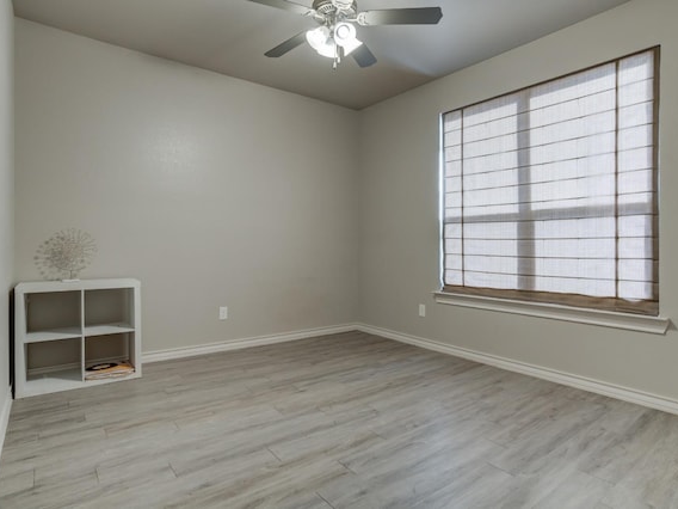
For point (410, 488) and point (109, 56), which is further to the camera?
point (109, 56)

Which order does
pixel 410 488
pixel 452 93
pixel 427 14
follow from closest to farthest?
pixel 410 488, pixel 427 14, pixel 452 93

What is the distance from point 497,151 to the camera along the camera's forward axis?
3449 mm

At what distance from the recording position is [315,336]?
4484 mm

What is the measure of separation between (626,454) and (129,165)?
3.84 metres

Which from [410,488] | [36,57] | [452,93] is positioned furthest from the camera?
[452,93]

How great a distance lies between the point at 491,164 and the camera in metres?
3.50

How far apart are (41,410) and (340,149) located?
3.59 meters

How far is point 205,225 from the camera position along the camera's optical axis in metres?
3.80

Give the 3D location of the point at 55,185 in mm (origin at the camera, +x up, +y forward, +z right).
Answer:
(516, 3119, -2129)

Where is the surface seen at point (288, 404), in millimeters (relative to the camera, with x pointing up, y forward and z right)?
(-946, 2583, -318)

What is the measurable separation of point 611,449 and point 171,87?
403cm

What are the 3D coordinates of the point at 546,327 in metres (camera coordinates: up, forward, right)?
(-0.56, 3.07, 1.58)

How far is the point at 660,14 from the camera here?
2478 millimetres

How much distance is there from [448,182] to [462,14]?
4.83ft

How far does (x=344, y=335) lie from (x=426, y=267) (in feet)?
4.10

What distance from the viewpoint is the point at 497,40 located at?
10.2 ft

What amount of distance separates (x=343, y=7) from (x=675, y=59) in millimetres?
2027

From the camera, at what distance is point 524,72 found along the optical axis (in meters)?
3.20

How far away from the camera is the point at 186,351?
12.1ft

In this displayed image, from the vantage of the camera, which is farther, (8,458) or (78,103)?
(78,103)

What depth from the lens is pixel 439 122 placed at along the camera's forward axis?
3.90m

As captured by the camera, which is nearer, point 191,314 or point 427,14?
point 427,14
